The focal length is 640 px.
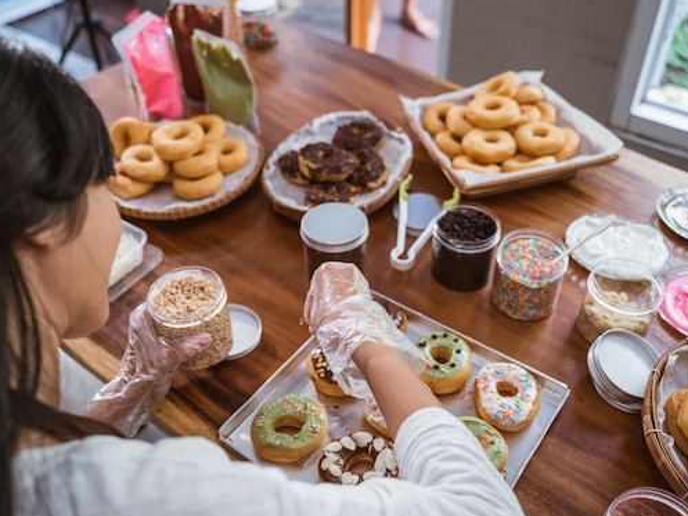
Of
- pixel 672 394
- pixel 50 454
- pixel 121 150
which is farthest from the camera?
pixel 121 150

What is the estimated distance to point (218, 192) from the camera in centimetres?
149

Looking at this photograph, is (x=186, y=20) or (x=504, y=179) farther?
(x=186, y=20)

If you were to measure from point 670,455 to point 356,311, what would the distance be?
502 mm

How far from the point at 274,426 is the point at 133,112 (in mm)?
1141

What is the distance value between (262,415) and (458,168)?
30.4 inches

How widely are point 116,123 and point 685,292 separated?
4.37 feet

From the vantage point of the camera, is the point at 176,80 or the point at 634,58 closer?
the point at 176,80

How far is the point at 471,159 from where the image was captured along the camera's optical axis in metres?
1.53

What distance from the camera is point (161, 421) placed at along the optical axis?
3.56 feet

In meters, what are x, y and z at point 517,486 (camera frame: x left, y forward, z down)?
(-0.26, 0.97, 0.34)

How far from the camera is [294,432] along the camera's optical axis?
1.07m

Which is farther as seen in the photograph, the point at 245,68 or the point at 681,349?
the point at 245,68

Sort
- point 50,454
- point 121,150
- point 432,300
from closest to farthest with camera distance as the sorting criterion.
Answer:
point 50,454
point 432,300
point 121,150

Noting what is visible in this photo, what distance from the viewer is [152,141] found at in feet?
5.01

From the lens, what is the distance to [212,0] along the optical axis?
175 cm

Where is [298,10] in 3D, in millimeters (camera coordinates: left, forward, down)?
(299, 4153, -1609)

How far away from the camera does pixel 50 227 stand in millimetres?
654

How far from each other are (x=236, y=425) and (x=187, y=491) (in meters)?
0.42

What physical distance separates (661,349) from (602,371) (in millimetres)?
159

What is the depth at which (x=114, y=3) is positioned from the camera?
435 cm

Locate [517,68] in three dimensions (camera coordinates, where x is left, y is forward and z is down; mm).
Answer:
(-705, 2660, -775)

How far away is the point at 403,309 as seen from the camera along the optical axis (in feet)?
4.06
